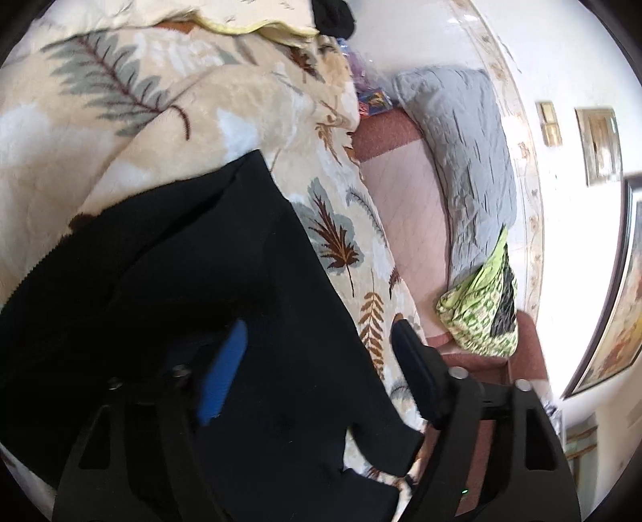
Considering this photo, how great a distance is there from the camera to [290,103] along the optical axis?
182 millimetres

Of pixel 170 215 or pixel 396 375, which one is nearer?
pixel 170 215

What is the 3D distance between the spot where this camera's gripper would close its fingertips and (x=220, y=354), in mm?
60

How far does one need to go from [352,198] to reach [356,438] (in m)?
0.367

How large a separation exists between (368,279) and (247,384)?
0.931ft

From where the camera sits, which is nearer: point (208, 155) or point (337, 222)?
point (208, 155)

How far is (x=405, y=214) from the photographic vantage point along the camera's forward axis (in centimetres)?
59.4

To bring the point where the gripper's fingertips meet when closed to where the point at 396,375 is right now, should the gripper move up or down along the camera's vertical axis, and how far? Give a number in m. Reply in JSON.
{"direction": "down", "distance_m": 0.200}

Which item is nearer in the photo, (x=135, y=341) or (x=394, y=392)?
(x=135, y=341)

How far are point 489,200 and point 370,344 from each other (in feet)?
1.665

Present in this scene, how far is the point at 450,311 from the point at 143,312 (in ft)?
2.457

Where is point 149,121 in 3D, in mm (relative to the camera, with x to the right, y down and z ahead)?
(-99, -83, 103)

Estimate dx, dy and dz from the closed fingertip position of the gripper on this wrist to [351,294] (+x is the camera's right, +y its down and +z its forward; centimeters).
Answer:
(4.4, 0.6, 18.5)

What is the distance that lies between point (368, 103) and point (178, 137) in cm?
53.6

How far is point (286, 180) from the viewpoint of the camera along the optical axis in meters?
0.242

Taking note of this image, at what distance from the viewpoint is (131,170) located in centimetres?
8.2

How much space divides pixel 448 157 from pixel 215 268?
58.3 cm

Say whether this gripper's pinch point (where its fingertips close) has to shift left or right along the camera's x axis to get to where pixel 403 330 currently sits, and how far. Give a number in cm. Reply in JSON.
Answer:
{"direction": "right", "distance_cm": 3.6}

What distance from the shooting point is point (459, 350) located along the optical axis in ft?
2.656

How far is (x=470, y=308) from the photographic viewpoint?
2.030 ft

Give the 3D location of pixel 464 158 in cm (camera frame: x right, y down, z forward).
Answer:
(35.5, -25.0, 48.1)

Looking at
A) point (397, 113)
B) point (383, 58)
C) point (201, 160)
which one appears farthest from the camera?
point (383, 58)

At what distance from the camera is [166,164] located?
0.323ft

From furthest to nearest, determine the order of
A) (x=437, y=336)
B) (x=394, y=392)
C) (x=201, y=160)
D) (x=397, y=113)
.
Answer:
(x=437, y=336) > (x=397, y=113) > (x=394, y=392) > (x=201, y=160)

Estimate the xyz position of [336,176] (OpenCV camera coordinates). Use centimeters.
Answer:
(2.8, -13.3, 36.5)

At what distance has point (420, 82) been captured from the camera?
0.417 metres

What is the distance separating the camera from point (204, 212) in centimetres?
12.1
